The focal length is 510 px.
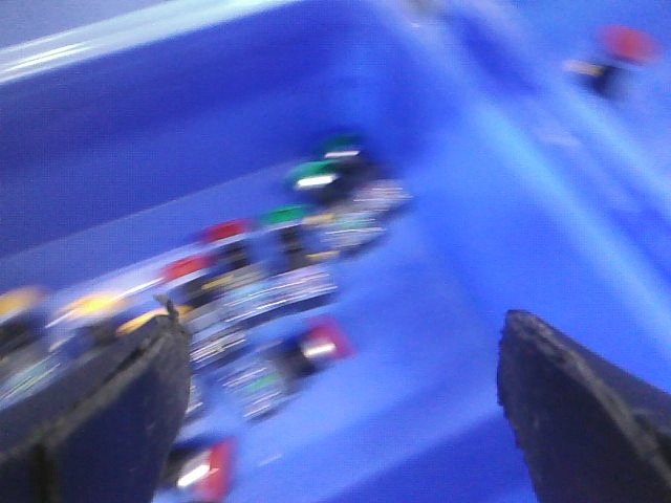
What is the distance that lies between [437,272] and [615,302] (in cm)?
16.8

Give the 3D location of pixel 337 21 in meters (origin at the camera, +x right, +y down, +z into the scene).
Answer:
(0.000, -0.135, 0.337)

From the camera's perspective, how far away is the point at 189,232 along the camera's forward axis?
1.354ft

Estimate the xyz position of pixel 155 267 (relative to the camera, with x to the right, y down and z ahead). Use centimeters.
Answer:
(-13.9, 3.0, 39.7)

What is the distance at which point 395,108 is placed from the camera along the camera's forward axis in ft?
1.24

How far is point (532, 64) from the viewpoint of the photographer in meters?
0.30

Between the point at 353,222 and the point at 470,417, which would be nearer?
the point at 470,417

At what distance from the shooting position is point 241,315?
359 millimetres

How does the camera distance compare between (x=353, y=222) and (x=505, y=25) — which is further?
(x=353, y=222)

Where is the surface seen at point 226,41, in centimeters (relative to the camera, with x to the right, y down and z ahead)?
(-6.7, -11.4, 31.5)

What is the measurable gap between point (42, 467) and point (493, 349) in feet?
1.17

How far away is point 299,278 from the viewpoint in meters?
0.37

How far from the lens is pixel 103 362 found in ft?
0.27

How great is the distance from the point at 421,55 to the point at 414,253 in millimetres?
162

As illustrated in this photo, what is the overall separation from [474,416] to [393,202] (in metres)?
0.17

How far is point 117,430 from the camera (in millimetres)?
78

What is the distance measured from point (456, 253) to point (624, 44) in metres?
0.23

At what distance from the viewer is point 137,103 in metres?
0.32

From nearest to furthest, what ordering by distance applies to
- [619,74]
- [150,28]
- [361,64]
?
[150,28] < [361,64] < [619,74]

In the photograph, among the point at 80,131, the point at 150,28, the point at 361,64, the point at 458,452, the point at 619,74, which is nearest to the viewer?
the point at 150,28

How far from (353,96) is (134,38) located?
0.561 feet

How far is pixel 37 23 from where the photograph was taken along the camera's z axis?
0.53 metres

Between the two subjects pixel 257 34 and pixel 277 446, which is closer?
pixel 257 34
